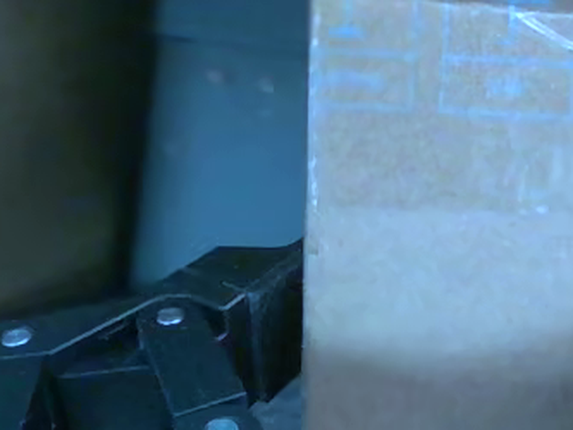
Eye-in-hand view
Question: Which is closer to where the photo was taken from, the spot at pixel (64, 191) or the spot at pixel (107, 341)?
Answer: spot at pixel (107, 341)

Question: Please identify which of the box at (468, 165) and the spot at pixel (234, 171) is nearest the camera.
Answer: box at (468, 165)

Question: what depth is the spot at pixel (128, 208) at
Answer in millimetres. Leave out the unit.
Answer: 540

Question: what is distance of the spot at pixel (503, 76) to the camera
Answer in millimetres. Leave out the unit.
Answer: 112

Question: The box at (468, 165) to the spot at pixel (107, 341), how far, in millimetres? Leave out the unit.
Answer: 59

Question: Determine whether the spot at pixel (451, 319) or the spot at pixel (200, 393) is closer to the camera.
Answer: spot at pixel (200, 393)

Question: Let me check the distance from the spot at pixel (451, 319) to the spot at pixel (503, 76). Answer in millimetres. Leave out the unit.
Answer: 39

